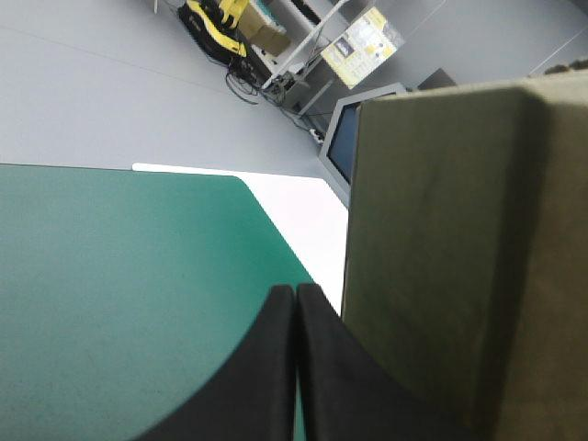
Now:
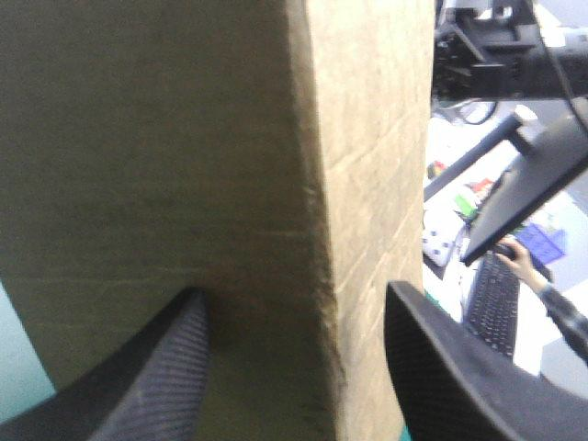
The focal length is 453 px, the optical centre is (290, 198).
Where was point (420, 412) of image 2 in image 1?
on the gripper
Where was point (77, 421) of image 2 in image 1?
on the gripper
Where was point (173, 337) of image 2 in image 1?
on the gripper
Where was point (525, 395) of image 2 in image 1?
on the gripper
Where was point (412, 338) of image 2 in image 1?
on the gripper
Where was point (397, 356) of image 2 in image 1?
on the gripper
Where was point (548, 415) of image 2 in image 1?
on the gripper
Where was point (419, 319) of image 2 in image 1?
on the gripper
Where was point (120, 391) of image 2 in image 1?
on the gripper
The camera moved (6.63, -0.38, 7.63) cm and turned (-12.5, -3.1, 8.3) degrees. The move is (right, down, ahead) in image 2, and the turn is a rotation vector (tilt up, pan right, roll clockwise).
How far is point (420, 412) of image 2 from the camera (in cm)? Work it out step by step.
Match in image 1: it moves with the camera, so can't triangulate
Depth by eye ≈ 9.3 cm
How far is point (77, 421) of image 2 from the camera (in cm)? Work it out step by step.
Match in image 1: it moves with the camera, so can't triangulate
Depth by eye ≈ 6.4 cm
